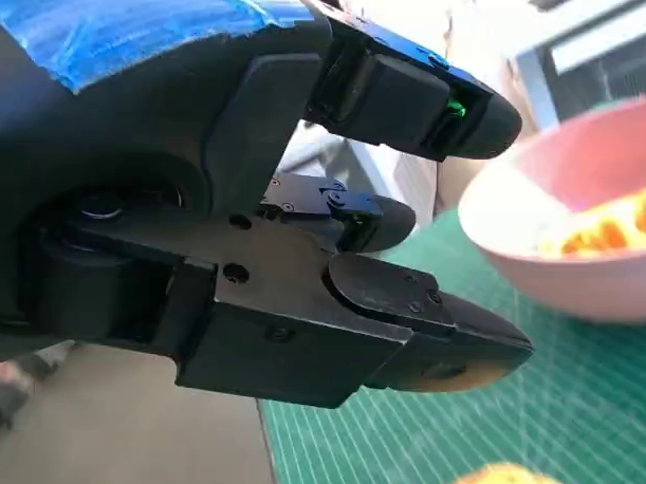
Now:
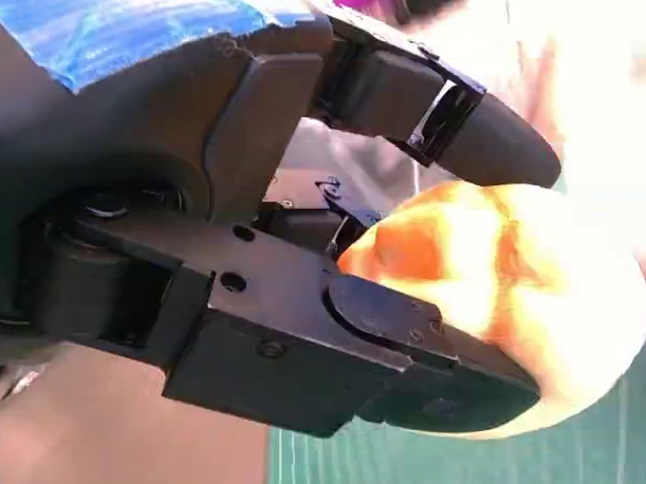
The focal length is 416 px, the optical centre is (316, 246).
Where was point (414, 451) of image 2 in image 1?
[389, 436]
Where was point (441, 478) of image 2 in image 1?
[411, 449]
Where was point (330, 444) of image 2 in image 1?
[323, 448]
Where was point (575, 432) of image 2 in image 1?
[494, 396]
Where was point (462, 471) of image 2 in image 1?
[425, 441]
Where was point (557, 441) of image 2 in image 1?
[484, 404]
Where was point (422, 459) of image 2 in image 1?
[395, 440]
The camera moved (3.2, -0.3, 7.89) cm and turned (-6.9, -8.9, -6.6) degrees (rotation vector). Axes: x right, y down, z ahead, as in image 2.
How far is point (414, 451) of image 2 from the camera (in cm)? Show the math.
In image 1: (389, 436)
Lens distortion: small
Without the rotation = (389, 436) rotated by (6.9, 8.9, 6.6) degrees = (433, 394)
Shift in y = 394 − 451 = -57 px
Pixels from centre = 394 − 246 = 148 px
Depth = (focal length × move down − pixels from centre × move ahead) ÷ shift = (416 × (-0.3) − 148 × 7.89) ÷ (-57) = (-124.8 − 1167.72) ÷ (-57) = -1292.52 ÷ (-57) = 22.7 cm
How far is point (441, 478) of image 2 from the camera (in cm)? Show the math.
In image 1: (411, 449)
Lens distortion: small
Without the rotation = (411, 449) rotated by (6.9, 8.9, 6.6) degrees = (454, 410)
Shift in y = 410 − 478 = -68 px
Pixels from centre = 410 − 246 = 164 px
Depth = (focal length × move down − pixels from centre × move ahead) ÷ shift = (416 × (-0.3) − 164 × 7.89) ÷ (-68) = (-124.8 − 1293.96) ÷ (-68) = -1418.76 ÷ (-68) = 20.9 cm
